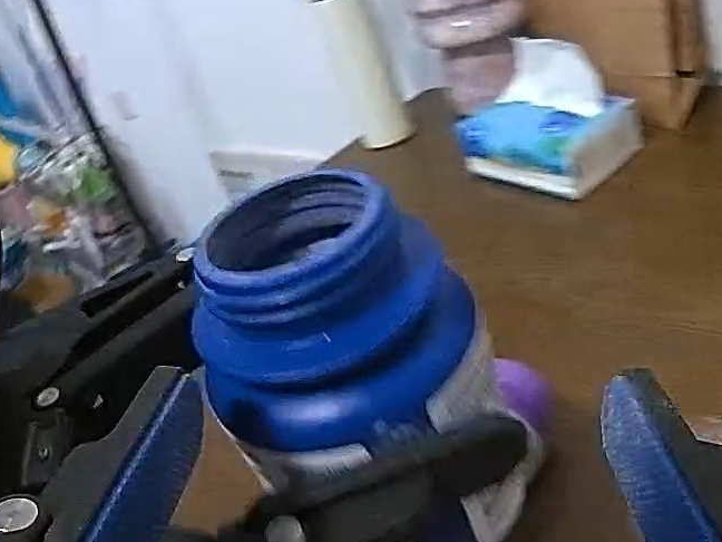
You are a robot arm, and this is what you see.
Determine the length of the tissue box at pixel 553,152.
About 167 millimetres

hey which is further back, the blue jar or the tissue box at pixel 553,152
The tissue box

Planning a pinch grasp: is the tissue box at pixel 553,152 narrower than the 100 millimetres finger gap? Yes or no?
Yes

